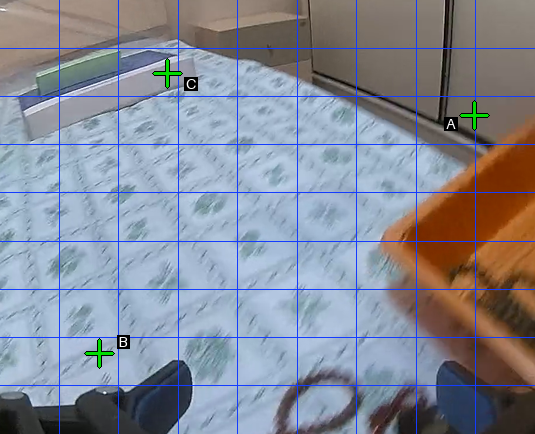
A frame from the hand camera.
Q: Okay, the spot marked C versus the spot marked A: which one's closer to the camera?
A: spot marked C
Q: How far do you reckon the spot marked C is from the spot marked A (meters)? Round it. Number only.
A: 1.06
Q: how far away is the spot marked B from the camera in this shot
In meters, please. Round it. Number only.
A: 0.33
